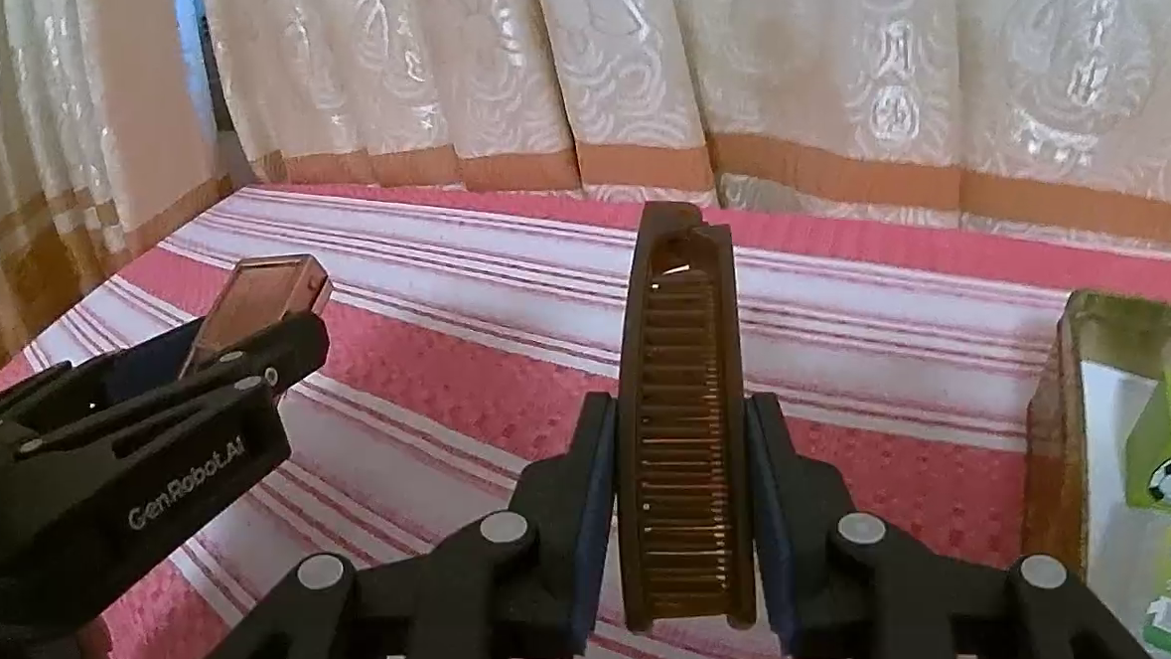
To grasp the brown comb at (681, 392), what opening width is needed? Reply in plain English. That'd be about 23mm.
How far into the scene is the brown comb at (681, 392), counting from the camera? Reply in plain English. Maybe 118mm.
